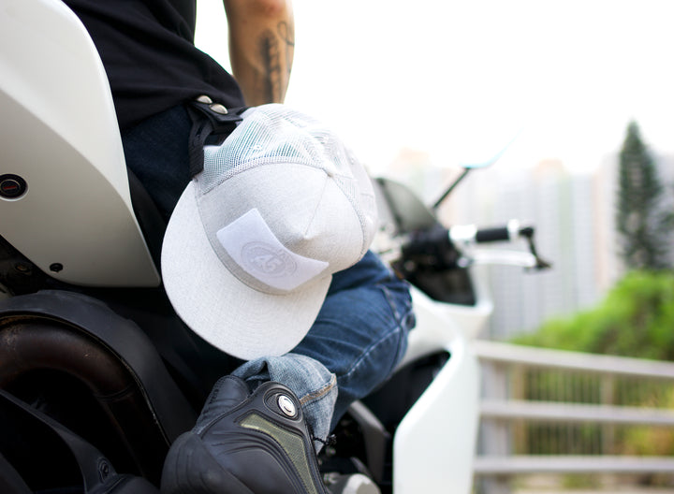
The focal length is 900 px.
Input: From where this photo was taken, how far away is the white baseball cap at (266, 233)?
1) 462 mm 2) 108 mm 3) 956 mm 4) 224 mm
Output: 3) 956 mm
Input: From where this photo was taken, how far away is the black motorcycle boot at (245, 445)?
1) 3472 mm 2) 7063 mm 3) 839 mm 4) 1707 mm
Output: 3) 839 mm
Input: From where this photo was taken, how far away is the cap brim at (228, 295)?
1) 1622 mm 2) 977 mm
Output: 2) 977 mm
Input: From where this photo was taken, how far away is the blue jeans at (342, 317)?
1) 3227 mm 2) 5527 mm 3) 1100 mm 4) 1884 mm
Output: 3) 1100 mm
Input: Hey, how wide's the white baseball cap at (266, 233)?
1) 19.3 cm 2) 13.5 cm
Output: 1) 19.3 cm
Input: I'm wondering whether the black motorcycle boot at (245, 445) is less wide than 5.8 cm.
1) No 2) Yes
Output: 1) No
